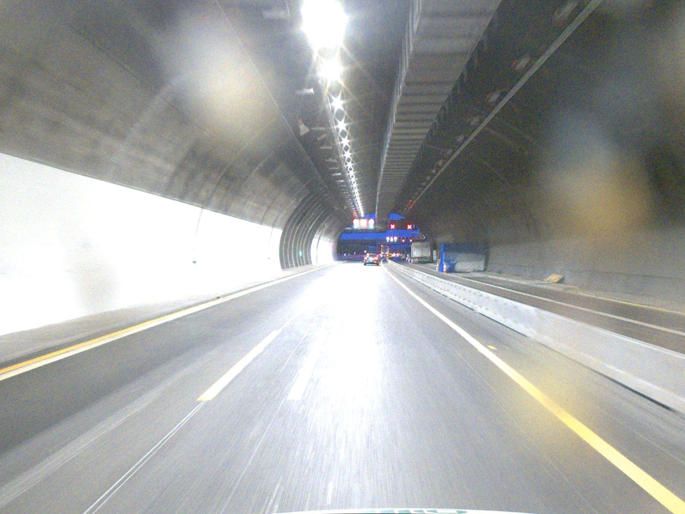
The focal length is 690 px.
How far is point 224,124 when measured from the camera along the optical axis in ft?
72.9

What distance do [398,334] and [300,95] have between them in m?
13.5

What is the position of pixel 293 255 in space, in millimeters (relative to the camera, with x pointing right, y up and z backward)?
(-4318, 137, -61309)

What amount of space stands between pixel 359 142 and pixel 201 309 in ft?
80.0

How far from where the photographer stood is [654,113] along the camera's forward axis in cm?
2016

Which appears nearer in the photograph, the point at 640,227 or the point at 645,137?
the point at 645,137

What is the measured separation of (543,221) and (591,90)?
1750cm

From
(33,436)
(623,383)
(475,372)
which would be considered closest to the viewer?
(33,436)

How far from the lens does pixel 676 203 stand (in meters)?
22.3

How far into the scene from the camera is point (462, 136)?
36.8 meters

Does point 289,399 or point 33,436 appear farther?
point 289,399

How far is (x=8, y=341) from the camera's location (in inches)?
451

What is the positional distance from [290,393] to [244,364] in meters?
2.15

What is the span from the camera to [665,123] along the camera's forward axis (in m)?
20.0

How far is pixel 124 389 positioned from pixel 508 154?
1215 inches

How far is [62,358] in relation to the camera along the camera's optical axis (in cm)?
1003

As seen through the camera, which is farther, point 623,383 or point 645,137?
point 645,137

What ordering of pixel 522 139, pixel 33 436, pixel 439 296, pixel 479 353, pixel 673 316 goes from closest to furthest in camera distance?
pixel 33 436
pixel 479 353
pixel 673 316
pixel 439 296
pixel 522 139

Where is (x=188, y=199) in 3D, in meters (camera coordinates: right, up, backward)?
(-5.28, 1.89, -24.00)

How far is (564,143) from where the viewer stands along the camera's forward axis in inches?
1105

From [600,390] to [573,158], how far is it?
2274 cm

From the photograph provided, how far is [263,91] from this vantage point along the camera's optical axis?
71.6 ft

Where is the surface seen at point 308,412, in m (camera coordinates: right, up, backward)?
(-0.32, -1.44, -6.75)
